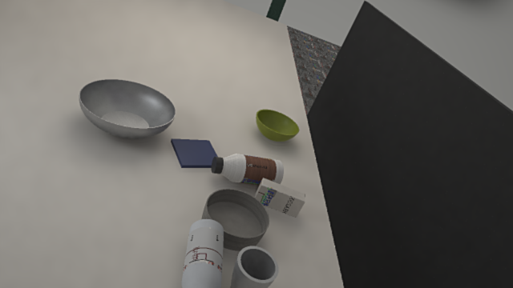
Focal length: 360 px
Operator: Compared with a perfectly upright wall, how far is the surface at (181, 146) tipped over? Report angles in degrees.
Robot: 90°.
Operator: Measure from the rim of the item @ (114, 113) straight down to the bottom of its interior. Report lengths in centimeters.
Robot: 4.8 cm.
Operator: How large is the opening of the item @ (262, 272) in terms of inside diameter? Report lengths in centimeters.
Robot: 4.6 cm.
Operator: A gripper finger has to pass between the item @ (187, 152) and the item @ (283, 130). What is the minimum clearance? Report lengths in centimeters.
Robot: 13.5 cm.
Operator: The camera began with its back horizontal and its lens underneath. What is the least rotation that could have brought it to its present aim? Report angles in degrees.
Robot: 60°.
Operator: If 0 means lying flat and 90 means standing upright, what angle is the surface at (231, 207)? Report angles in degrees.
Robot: 0°.
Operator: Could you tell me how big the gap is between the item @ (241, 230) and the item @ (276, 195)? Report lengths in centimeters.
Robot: 2.8 cm.
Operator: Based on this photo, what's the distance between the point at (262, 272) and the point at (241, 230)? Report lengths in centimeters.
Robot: 10.0 cm.
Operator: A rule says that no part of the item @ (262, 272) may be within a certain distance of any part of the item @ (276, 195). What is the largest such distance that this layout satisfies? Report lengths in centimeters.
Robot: 15.8 cm.
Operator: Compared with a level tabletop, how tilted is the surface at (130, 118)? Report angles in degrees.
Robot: 0°.
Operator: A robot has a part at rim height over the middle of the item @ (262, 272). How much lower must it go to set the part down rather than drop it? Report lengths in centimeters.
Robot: 5.5 cm.
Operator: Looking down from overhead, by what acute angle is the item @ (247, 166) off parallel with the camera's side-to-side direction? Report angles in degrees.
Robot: 14°.
